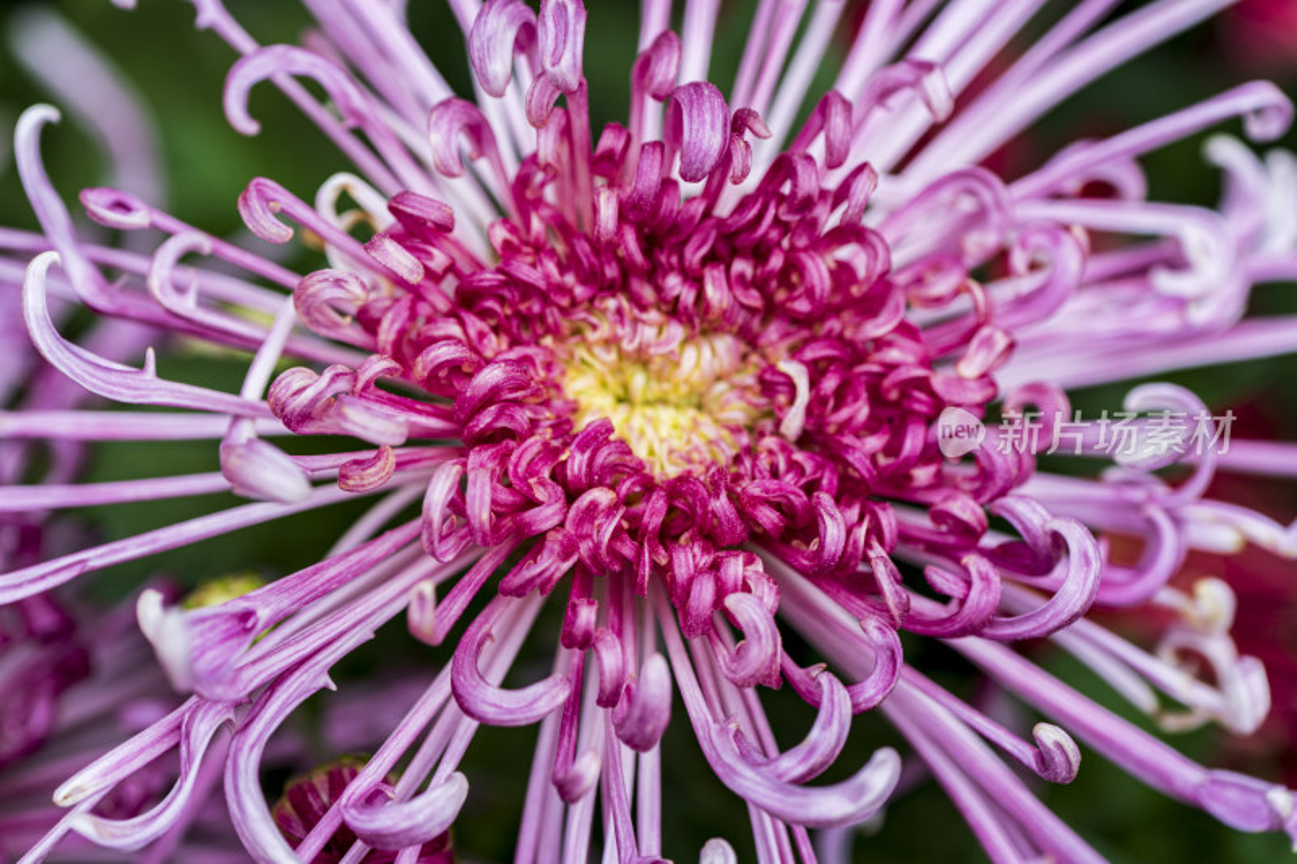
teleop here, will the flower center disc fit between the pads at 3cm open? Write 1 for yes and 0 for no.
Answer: 1
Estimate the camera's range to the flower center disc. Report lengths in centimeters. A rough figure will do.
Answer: 20cm
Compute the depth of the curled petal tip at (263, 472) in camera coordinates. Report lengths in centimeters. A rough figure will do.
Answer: 16cm
